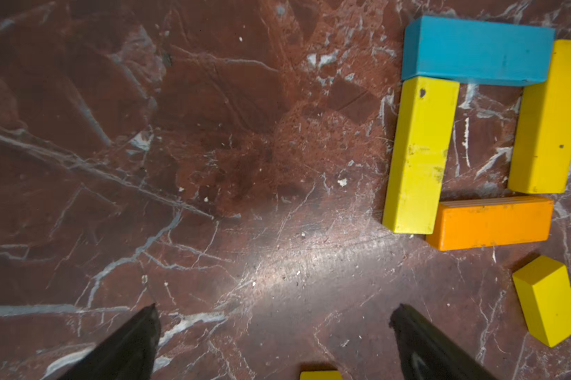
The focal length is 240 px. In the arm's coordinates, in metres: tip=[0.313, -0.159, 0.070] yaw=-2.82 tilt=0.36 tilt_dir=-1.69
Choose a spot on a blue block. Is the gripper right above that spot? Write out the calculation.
Blue block: pixel (470, 52)
Going straight down, the gripper lands at: (262, 252)
Error right in the picture ~ 0.123 m
Error up in the picture ~ 0.115 m
Picture right, in the arm's axes = (cos(yaw), sin(yaw)) = (cos(-2.82), sin(-2.82)) = (-0.949, -0.316)
Picture up, in the arm's axes = (-sin(yaw), cos(yaw)) = (0.316, -0.949)
Move = error right * picture right + error up * picture up = 0.123 * (-0.949, -0.316) + 0.115 * (0.316, -0.949) = (-0.080, -0.148) m
Goal = tip + move = (0.313, -0.159) + (-0.080, -0.148) = (0.233, -0.307) m
Length of the move = sqrt((-0.080)**2 + (-0.148)**2) = 0.168 m
Lined up (within 0.02 m)? 0.168 >= 0.02, so no
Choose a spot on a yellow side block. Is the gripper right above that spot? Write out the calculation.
Yellow side block: pixel (428, 100)
Going straight down, the gripper lands at: (262, 252)
Error right in the picture ~ 0.098 m
Error up in the picture ~ 0.090 m
Picture right, in the arm's axes = (cos(yaw), sin(yaw)) = (cos(-2.82), sin(-2.82)) = (-0.949, -0.316)
Picture up, in the arm's axes = (-sin(yaw), cos(yaw)) = (0.316, -0.949)
Move = error right * picture right + error up * picture up = 0.098 * (-0.949, -0.316) + 0.090 * (0.316, -0.949) = (-0.065, -0.116) m
Goal = tip + move = (0.313, -0.159) + (-0.065, -0.116) = (0.248, -0.275) m
Length of the move = sqrt((-0.065)**2 + (-0.116)**2) = 0.133 m
Lined up (within 0.02 m)? 0.133 >= 0.02, so no
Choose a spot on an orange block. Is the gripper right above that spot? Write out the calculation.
Orange block: pixel (480, 223)
Going straight down, the gripper lands at: (262, 252)
Error right in the picture ~ 0.145 m
Error up in the picture ~ 0.016 m
Picture right, in the arm's axes = (cos(yaw), sin(yaw)) = (cos(-2.82), sin(-2.82)) = (-0.949, -0.316)
Picture up, in the arm's axes = (-sin(yaw), cos(yaw)) = (0.316, -0.949)
Move = error right * picture right + error up * picture up = 0.145 * (-0.949, -0.316) + 0.016 * (0.316, -0.949) = (-0.133, -0.061) m
Goal = tip + move = (0.313, -0.159) + (-0.133, -0.061) = (0.180, -0.220) m
Length of the move = sqrt((-0.133)**2 + (-0.061)**2) = 0.146 m
Lined up (within 0.02 m)? 0.146 >= 0.02, so no
